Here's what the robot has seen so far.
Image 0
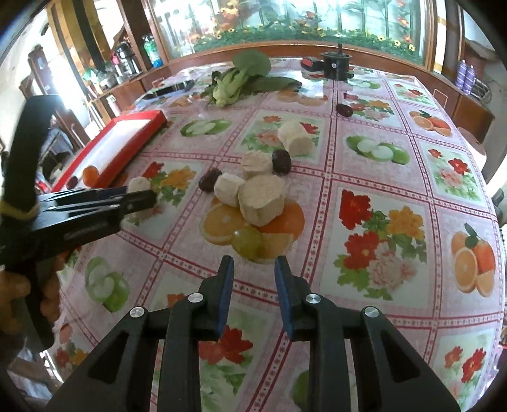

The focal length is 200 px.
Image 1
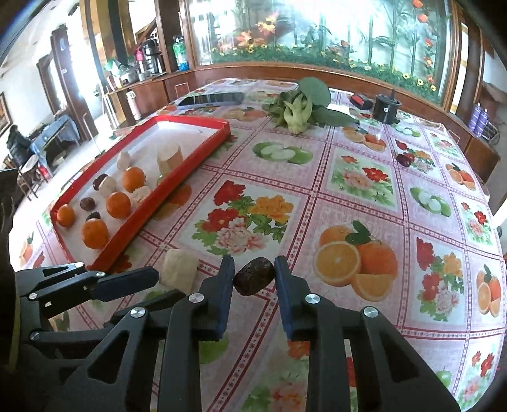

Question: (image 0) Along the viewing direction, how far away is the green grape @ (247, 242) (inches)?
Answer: 5.6 inches

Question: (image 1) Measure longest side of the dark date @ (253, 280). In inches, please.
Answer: 1.0 inches

